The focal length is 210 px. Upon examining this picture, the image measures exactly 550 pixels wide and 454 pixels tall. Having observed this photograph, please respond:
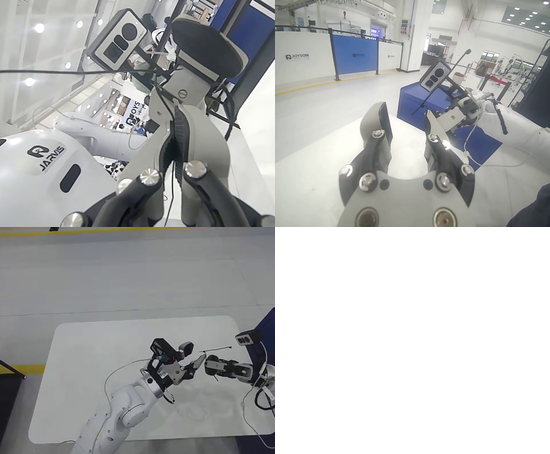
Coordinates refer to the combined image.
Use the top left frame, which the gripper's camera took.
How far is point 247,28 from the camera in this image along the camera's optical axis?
1.398 metres

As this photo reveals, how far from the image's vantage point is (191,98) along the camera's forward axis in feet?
0.692

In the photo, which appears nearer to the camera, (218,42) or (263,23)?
(218,42)

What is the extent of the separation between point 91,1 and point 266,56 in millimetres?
5547

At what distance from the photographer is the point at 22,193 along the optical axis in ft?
1.130

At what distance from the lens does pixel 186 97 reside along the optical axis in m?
0.212

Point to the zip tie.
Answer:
(58,73)

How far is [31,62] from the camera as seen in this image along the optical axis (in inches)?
195.17

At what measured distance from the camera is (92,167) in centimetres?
48.2

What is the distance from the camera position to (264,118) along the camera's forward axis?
1.840 ft

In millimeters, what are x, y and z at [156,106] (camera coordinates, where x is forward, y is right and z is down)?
(229, 21, -8)

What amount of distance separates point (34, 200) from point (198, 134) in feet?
1.120

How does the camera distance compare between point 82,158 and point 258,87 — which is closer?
point 82,158

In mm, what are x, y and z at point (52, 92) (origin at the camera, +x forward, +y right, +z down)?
(5997, -2356, -573)

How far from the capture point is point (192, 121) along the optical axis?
0.107 m

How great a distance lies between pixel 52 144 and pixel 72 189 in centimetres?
10.1

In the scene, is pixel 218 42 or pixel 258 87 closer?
pixel 218 42

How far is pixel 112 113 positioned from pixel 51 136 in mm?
5345
